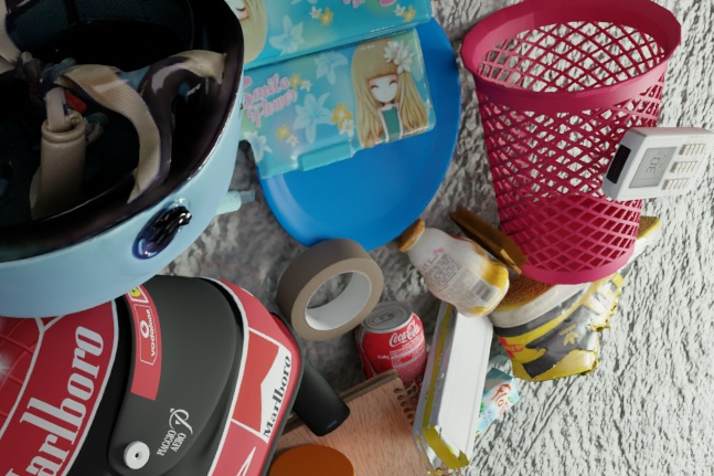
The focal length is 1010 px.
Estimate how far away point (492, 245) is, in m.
0.955
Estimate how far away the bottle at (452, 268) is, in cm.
96.5
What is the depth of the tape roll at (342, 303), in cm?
90.3
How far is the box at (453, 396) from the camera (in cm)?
97.5
